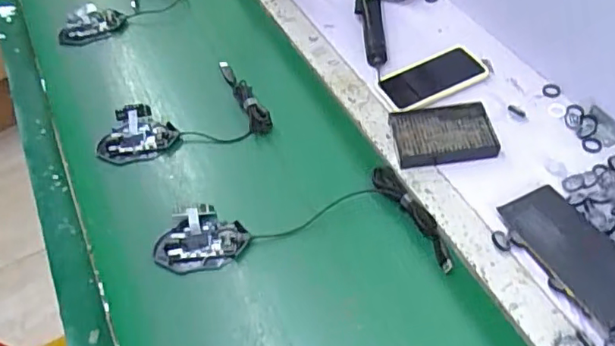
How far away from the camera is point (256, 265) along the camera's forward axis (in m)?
0.684

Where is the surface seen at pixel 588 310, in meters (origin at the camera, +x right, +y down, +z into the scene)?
(0.301, 0.147, 0.593)

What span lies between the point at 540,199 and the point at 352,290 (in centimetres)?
25.9

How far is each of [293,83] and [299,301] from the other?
37.1 cm

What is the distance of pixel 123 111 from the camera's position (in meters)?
0.836

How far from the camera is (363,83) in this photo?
86.3cm

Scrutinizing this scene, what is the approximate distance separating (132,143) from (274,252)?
10.93 inches

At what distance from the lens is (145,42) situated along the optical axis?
98.4 cm

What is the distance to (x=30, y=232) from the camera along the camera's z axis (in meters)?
1.564

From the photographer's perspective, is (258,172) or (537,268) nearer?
(537,268)

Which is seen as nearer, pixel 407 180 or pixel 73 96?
pixel 407 180

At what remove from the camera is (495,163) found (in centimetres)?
73.5

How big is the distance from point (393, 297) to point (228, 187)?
263 millimetres

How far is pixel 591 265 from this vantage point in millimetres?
610

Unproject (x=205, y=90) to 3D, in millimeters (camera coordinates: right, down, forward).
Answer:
(-163, -131, 892)

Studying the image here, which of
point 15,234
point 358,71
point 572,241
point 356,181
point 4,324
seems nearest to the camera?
point 572,241

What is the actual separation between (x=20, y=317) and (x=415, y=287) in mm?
1192

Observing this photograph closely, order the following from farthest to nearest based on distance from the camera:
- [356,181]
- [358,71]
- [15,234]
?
1. [15,234]
2. [358,71]
3. [356,181]

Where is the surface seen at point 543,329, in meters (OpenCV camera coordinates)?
(0.257, 0.170, 0.605)

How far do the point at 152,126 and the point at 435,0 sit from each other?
0.531 meters

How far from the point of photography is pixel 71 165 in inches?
31.59

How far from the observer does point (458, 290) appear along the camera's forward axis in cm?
63.7
